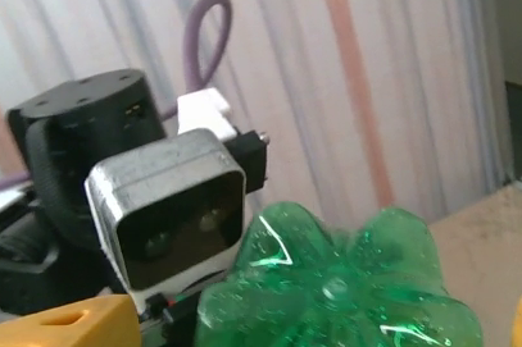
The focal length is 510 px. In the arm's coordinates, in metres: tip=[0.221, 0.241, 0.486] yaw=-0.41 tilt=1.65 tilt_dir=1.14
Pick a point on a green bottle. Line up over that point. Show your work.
Green bottle: at (334, 341)
Going straight down, the gripper lands at: (326, 322)
Offset right in the picture ~ 0.000 m
Offset up in the picture ~ -0.003 m
Picture right, in the arm's axes = (cos(yaw), sin(yaw)) = (cos(-0.41), sin(-0.41)) = (0.917, -0.399)
Picture up, in the arm's axes = (-sin(yaw), cos(yaw)) = (0.399, 0.917)
Move = offset right * picture right + offset up * picture up = 0.000 * (0.917, -0.399) + (-0.003) * (0.399, 0.917) = (-0.001, -0.003) m
New position = tip + move = (0.221, 0.241) + (-0.001, -0.003) = (0.220, 0.238) m
Length of the move = sqrt((-0.001)**2 + (-0.003)**2) = 0.003 m
Already lined up (within 0.02 m)? 0.003 < 0.02, so yes
